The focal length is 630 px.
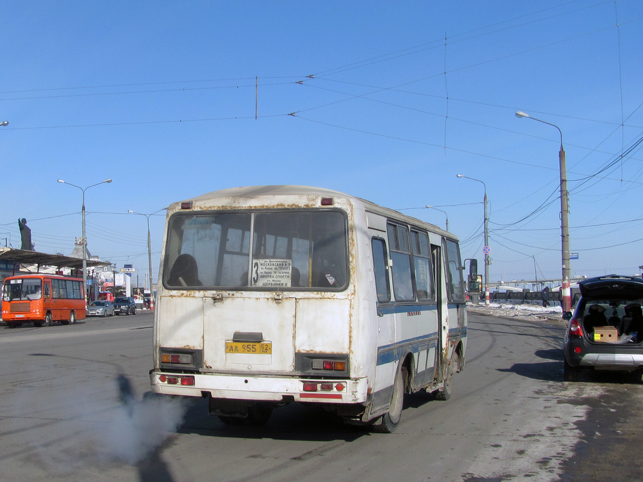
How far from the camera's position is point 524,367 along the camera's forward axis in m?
14.1

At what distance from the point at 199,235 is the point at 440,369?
14.2 ft

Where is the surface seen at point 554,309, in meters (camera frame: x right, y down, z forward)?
(16.21, 4.80, 43.66)

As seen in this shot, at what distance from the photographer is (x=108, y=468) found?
5.71 m

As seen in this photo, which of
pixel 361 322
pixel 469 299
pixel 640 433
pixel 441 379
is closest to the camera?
pixel 361 322

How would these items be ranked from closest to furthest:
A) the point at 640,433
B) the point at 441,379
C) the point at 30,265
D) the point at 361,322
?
the point at 361,322
the point at 640,433
the point at 441,379
the point at 30,265

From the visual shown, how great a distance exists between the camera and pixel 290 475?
17.9 ft

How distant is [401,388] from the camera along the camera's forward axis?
7.37 m

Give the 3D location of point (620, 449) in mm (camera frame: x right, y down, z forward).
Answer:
(3106, 2170, 6527)

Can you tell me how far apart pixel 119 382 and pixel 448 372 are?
577cm

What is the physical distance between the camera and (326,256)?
20.7 ft

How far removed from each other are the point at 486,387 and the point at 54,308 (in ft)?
100

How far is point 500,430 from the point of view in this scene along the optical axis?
7513 millimetres

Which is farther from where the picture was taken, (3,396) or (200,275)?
(3,396)

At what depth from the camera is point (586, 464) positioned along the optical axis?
235 inches

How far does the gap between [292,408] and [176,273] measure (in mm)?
3155

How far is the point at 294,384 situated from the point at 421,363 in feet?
8.57

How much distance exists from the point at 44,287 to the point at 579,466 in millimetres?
34043

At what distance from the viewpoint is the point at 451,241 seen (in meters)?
10.6

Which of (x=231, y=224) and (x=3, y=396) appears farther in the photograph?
(x=3, y=396)

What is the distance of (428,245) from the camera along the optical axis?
9.00 meters

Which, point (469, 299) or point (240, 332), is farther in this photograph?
point (469, 299)

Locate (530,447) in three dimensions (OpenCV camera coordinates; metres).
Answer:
(2.21, 2.18, 6.63)
